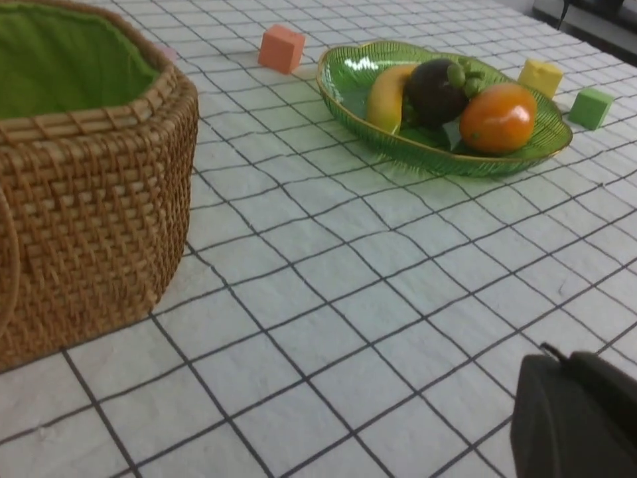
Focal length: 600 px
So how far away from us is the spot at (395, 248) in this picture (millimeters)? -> 428 millimeters
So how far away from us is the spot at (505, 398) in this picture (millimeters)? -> 332 millimeters
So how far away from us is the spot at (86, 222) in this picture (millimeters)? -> 270 millimeters
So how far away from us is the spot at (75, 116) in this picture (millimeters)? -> 248 millimeters
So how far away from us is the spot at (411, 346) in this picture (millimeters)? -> 350 millimeters
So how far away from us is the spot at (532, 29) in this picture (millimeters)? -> 983 millimeters
